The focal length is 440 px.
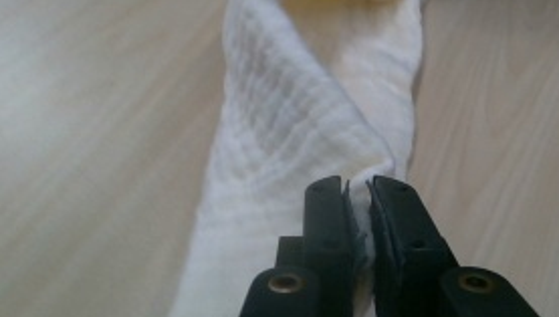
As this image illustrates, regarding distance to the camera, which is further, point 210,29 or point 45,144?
point 210,29

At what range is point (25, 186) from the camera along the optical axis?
7.24 inches

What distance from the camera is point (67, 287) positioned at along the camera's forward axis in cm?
15.6

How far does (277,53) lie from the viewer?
17.7 centimetres

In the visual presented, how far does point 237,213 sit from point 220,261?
0.81 inches

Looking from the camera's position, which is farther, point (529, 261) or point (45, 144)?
point (45, 144)

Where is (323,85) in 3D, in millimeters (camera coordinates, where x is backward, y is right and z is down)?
(-154, 16, -25)

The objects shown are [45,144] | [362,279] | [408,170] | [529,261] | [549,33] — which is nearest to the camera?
[362,279]

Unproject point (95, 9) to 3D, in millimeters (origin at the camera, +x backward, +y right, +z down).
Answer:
(-252, -99, -81)

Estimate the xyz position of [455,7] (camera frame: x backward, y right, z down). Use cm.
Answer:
(-23.9, 9.7, -8.3)

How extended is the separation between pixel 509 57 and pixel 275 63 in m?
0.123

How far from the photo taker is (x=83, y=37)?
9.36 inches

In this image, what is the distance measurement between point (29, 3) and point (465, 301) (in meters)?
0.276

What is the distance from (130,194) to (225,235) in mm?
44

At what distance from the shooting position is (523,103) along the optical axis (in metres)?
0.194

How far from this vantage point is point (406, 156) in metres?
0.179

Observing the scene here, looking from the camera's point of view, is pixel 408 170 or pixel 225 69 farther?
pixel 225 69

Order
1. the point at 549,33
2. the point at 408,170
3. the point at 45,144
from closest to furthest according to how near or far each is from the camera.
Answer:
the point at 408,170
the point at 45,144
the point at 549,33

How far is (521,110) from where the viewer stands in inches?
7.57

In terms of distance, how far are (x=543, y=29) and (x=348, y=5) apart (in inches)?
4.11

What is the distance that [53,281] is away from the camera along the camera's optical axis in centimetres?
15.8

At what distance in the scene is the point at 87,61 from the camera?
0.227m

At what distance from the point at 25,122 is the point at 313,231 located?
0.570ft
